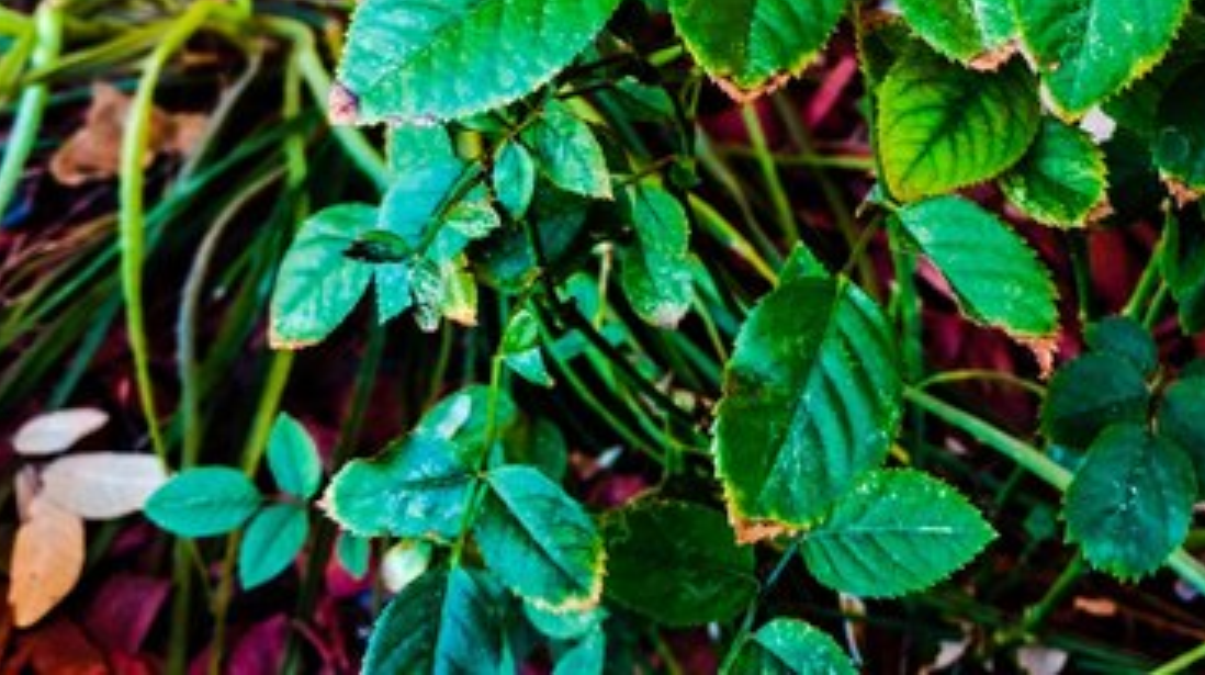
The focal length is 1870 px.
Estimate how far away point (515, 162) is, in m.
0.439
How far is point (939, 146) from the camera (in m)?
0.421
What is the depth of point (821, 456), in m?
0.411
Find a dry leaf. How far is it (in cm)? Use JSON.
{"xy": [107, 136], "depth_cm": 73.2}
